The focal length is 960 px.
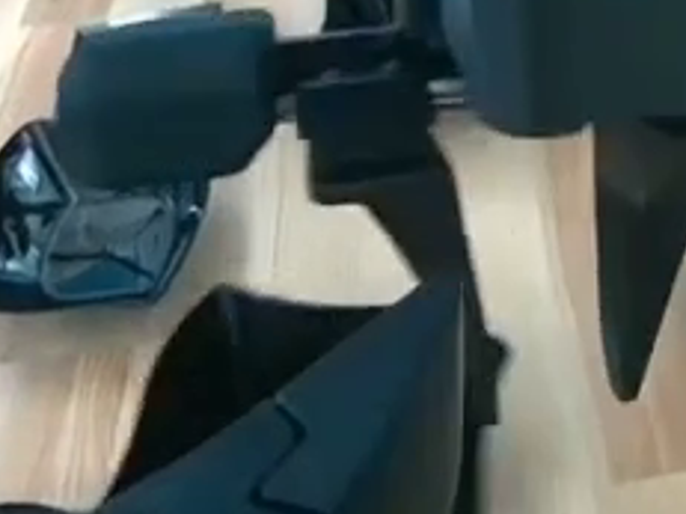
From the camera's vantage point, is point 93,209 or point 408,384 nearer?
point 408,384

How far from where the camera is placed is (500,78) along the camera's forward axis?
0.134 meters

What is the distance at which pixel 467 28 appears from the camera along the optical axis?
0.450 feet

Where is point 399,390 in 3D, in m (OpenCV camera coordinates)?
(0.005, 0.010, 0.078)

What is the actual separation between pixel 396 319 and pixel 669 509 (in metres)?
0.178

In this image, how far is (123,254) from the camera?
0.328 meters

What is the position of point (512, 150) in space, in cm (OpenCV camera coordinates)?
(6.1, -3.9, 34.2)

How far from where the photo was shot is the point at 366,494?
0.068 metres

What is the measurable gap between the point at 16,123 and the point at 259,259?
0.478 ft

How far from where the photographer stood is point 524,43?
0.425ft

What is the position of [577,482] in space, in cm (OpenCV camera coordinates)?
(6.3, 6.0, 25.5)

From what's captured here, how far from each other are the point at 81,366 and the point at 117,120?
6.21 inches

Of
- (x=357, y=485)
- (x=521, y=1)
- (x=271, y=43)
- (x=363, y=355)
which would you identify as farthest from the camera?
(x=271, y=43)

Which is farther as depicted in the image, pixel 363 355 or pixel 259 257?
pixel 259 257

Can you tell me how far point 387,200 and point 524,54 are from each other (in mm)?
70

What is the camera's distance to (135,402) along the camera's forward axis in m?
0.309

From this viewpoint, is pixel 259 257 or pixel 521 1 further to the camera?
pixel 259 257

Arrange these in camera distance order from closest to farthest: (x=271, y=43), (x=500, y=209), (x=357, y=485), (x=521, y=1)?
(x=357, y=485) → (x=521, y=1) → (x=271, y=43) → (x=500, y=209)

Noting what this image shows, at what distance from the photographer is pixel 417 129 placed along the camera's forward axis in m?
0.193

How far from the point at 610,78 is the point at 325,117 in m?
0.072

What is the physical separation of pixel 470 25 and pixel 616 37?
2.1 cm

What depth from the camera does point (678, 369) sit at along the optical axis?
0.268m

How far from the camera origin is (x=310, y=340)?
0.288 metres
